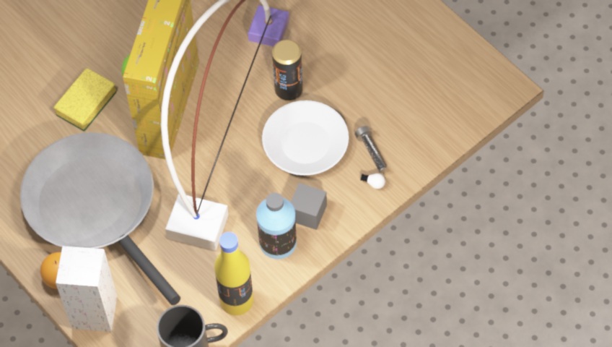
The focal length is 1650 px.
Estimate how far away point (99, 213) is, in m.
2.990
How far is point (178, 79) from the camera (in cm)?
299.5
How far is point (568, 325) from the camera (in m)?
3.736
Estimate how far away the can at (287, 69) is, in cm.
300.5
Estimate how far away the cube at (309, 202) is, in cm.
300.4
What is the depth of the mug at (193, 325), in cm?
279.0
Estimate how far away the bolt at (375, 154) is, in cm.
313.5
